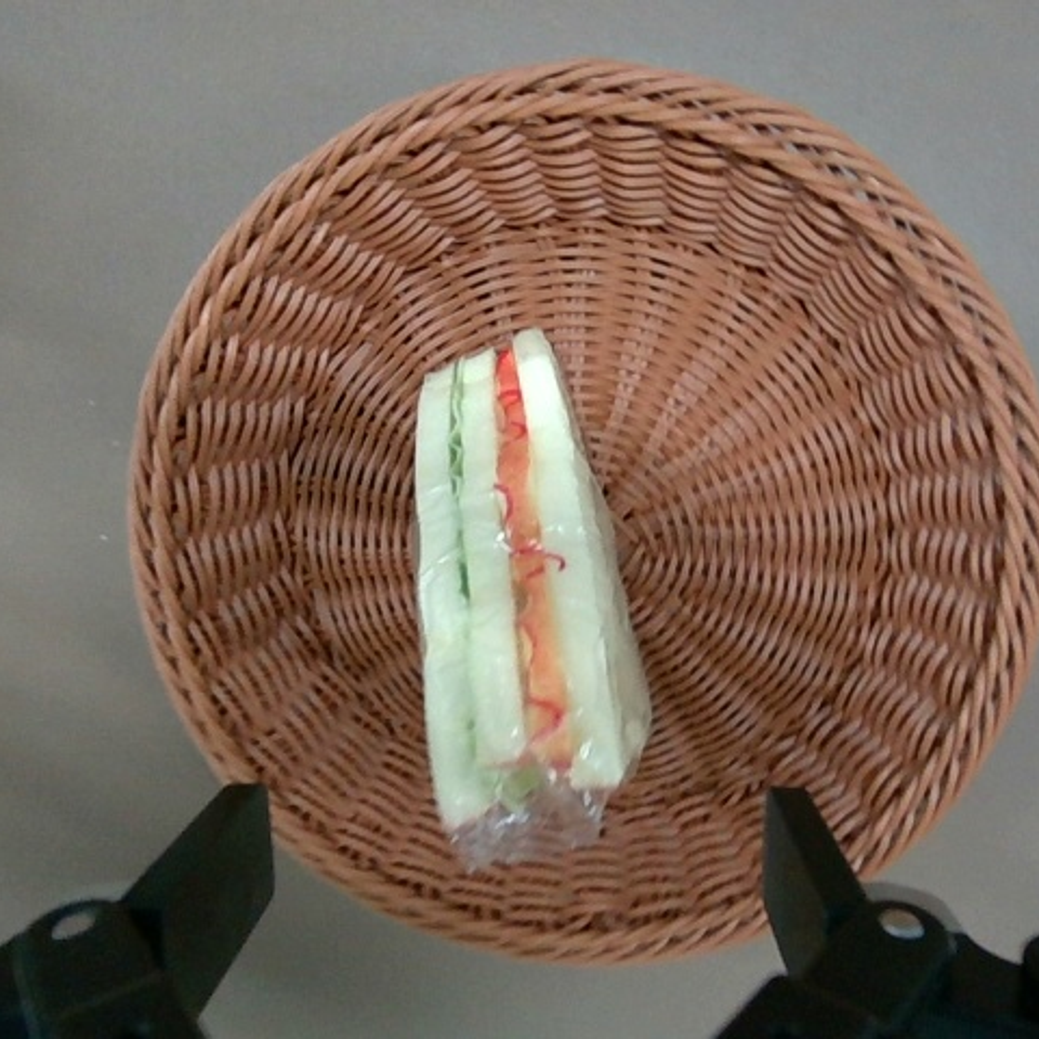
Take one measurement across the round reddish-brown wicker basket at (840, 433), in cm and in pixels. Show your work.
Real span ≈ 29.2 cm
Edge pixels: (180, 716), (999, 306)
Span in the image = √((999 − 180)² + (716 − 306)²) = 916 px
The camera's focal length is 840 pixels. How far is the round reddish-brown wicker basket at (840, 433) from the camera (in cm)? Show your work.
Distance from the camera = focal length × real span / span in the image = 840 × 29.2 / 916 = 26.8 cm
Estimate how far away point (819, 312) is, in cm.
28.2
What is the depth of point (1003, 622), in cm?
25.7
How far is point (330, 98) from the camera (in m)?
0.291
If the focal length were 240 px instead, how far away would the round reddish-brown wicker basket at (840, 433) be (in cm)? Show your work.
Distance from the camera = focal length × real span / span in the image = 240 × 29.2 / 916 = 7.7 cm
